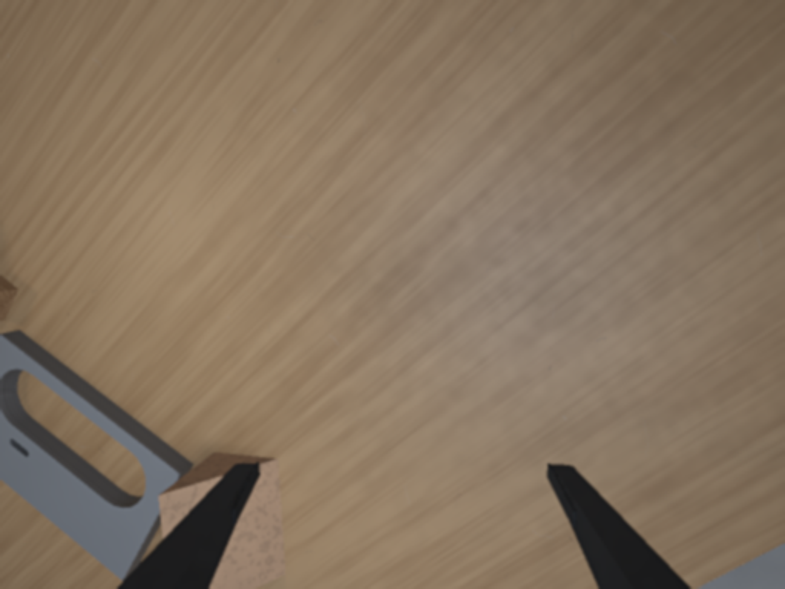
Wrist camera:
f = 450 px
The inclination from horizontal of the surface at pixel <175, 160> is 0°.
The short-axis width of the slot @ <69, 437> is 5 centimetres.
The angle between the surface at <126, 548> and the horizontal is 0°.
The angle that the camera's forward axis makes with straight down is 16°.
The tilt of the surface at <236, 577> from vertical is 43°.
